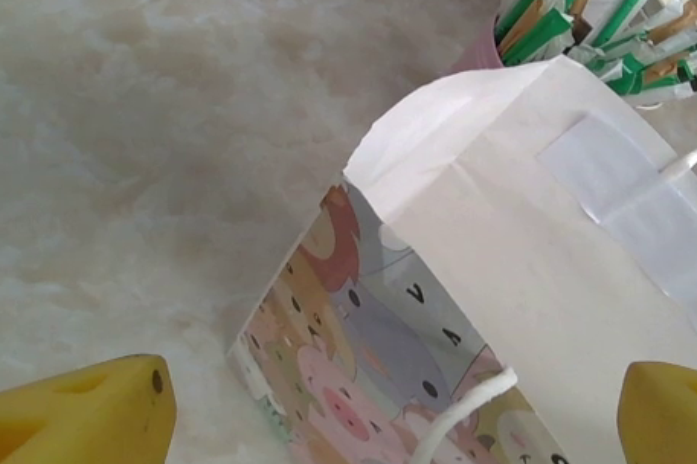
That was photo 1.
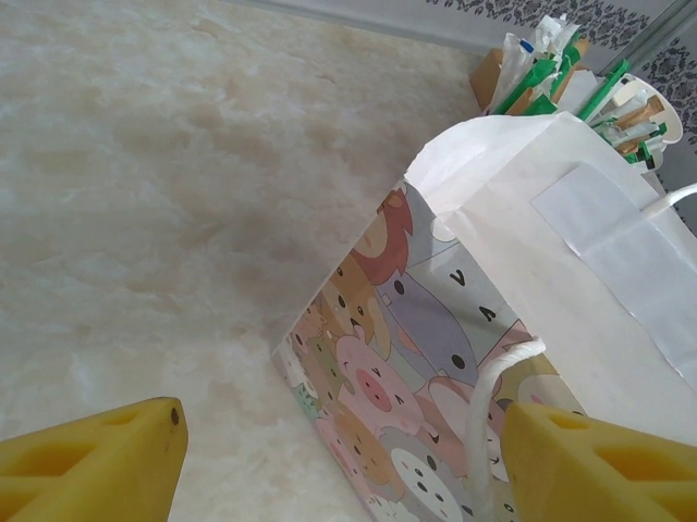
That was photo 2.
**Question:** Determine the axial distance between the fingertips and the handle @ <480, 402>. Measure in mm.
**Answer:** About 12 millimeters.

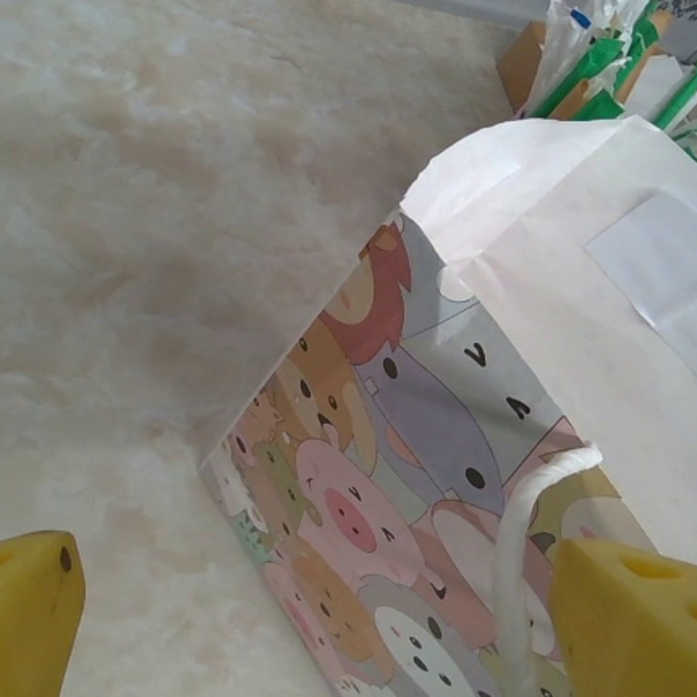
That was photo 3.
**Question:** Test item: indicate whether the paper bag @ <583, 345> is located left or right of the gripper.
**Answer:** Hmm, right.

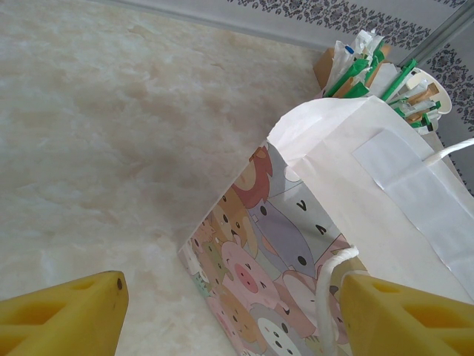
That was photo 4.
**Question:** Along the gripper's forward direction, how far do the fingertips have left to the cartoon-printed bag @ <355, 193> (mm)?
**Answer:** Still 161 millimeters.

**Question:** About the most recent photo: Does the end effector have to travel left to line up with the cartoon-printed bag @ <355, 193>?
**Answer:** no

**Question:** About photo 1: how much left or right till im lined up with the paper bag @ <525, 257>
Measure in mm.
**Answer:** I'd say 64 millimeters right.

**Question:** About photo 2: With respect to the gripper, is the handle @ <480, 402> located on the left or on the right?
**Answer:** Easy: right.

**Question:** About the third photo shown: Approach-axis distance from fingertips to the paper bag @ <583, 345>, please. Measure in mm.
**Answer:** 166 millimeters along the approach axis.

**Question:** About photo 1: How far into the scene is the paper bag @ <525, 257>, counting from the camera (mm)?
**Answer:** 299 millimeters.

